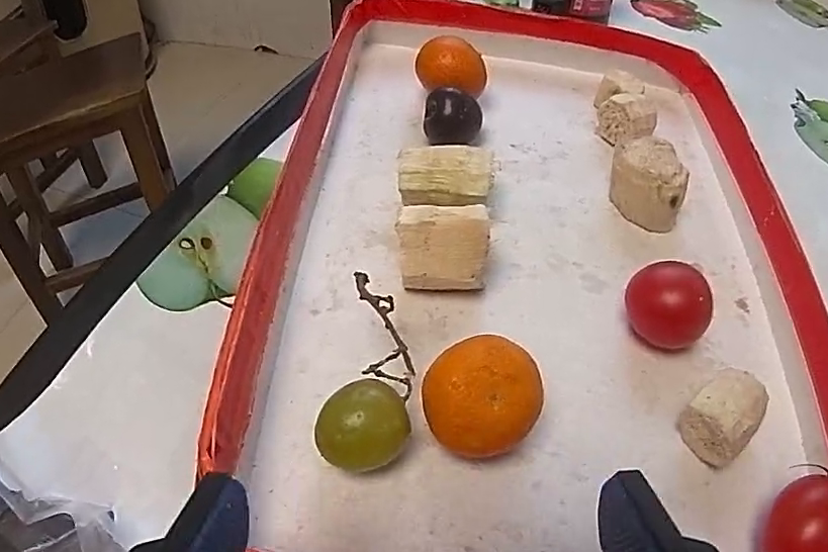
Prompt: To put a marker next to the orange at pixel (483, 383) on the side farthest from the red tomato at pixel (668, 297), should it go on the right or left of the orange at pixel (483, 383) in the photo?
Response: Left.

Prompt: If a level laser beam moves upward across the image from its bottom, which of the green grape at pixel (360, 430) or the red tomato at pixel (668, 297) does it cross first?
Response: The green grape.

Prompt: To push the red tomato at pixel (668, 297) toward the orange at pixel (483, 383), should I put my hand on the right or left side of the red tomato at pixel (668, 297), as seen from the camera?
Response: Right.

